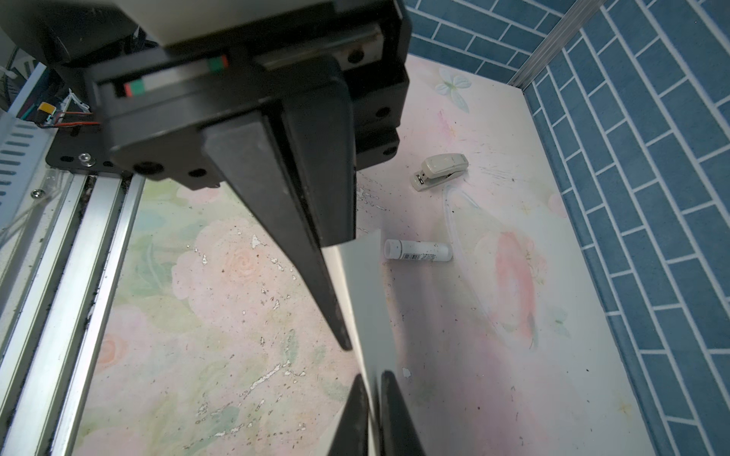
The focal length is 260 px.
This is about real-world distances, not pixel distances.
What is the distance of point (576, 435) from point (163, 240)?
58.2 centimetres

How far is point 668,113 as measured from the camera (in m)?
0.43

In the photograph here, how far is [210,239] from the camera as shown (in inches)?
11.68

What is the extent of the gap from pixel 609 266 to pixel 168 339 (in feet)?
2.30

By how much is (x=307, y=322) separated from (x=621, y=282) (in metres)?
0.56

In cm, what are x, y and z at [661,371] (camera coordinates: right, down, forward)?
(47.1, 20.1, 41.6)

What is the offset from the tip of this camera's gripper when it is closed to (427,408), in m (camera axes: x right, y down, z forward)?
(0.068, 0.139, 0.214)

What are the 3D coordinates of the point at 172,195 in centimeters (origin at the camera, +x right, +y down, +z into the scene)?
(-23.3, -4.8, 30.0)

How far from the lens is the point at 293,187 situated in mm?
79

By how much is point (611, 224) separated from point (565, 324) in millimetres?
221

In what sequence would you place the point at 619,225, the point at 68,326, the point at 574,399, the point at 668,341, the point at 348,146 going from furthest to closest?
the point at 619,225 > the point at 668,341 > the point at 574,399 > the point at 68,326 > the point at 348,146

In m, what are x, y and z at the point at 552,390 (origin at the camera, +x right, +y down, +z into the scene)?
(0.263, 0.205, 0.373)

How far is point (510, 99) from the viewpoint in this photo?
0.62 metres

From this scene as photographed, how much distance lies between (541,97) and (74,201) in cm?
87.6

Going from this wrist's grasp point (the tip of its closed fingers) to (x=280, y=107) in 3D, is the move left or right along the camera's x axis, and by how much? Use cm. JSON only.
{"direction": "left", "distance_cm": 2.6}

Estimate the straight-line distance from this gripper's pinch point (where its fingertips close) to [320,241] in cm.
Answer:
5.3

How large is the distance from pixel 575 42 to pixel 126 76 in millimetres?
813

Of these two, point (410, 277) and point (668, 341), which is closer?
point (410, 277)

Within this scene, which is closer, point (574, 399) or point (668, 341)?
point (574, 399)

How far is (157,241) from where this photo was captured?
280mm

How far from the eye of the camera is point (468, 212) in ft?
1.45

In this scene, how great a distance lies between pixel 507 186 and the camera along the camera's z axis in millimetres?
499

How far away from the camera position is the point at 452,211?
43.1 cm

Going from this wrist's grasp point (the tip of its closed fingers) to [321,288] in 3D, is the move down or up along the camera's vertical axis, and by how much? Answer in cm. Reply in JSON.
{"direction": "up", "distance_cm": 3.5}

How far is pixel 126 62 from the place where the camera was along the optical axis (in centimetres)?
7.2

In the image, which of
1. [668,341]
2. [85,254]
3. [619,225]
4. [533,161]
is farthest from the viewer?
[533,161]

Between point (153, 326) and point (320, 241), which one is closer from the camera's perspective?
point (320, 241)
